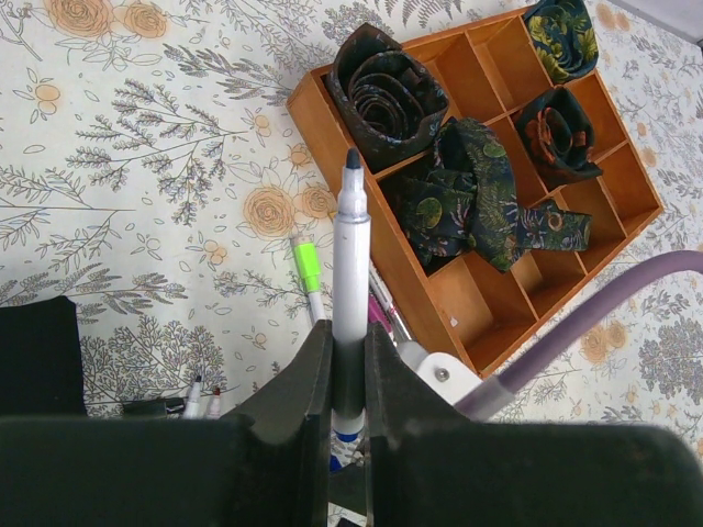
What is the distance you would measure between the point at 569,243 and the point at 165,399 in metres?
0.349

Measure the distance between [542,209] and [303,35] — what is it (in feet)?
0.825

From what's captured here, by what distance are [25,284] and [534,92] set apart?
0.466 metres

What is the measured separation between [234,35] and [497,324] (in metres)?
0.326

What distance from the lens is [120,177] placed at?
0.307 meters

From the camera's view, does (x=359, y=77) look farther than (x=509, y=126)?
No

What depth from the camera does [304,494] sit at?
0.052 metres

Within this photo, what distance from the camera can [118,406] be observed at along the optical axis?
0.281 metres

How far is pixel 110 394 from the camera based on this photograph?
11.03 inches

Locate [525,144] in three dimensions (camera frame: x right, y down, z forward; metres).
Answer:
(0.159, -0.109, 0.428)

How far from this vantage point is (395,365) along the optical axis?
0.102 meters

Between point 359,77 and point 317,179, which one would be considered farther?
point 317,179

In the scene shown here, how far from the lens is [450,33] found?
41.0 centimetres

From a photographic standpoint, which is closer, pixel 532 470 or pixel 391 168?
pixel 532 470

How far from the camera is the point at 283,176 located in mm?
363

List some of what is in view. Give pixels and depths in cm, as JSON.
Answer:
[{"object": "orange tray", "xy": [483, 302], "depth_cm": 42.6}]

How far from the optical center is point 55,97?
29.9 centimetres

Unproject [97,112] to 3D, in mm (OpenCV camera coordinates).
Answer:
(-166, -98, 309)
